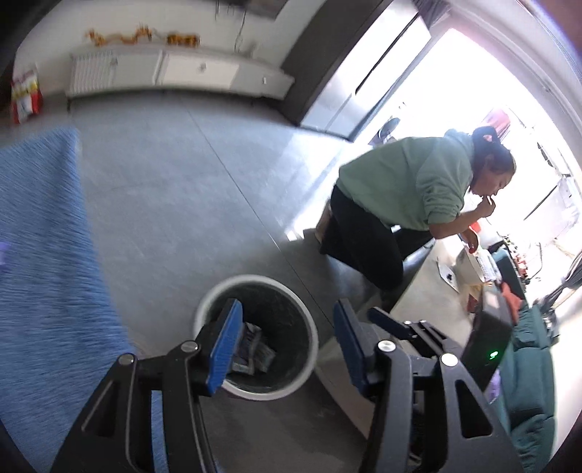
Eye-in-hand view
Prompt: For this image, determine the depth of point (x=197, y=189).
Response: The camera depth at point (x=197, y=189) is 84.7 cm.

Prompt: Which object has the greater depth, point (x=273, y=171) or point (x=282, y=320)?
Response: Seen from the camera, of point (x=273, y=171) and point (x=282, y=320) the further one is point (x=273, y=171).

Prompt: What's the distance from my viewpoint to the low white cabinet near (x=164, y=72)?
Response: Looking through the camera, the low white cabinet near (x=164, y=72) is about 93.4 cm away.

